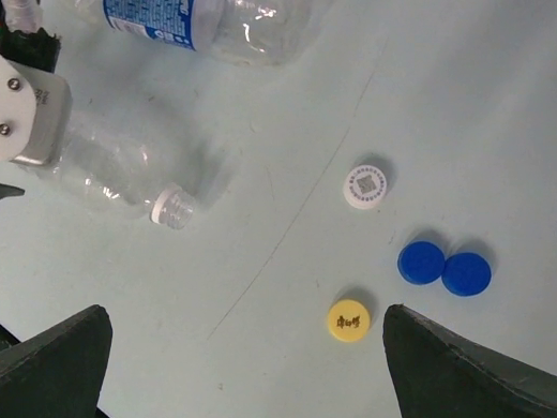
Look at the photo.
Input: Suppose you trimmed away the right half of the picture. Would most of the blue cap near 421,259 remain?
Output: no
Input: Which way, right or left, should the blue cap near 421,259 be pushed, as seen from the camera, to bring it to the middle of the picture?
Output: left
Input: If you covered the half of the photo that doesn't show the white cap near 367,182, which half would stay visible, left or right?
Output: right
